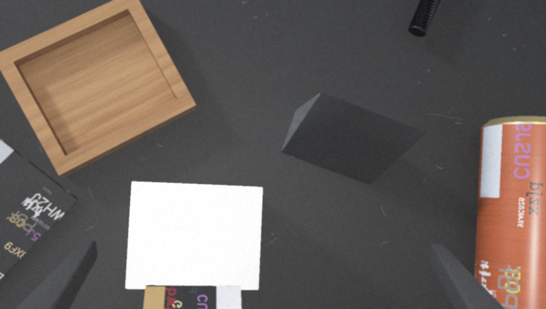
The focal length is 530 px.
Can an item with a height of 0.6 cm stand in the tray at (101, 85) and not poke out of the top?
Yes
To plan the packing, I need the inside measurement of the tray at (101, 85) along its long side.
6.7 cm
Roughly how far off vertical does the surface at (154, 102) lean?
90°
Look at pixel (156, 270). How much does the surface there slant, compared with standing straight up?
90°
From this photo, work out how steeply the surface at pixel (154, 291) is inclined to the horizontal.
36°
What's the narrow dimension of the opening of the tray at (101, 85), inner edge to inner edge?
5.7 cm
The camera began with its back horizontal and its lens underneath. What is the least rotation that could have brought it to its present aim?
11°
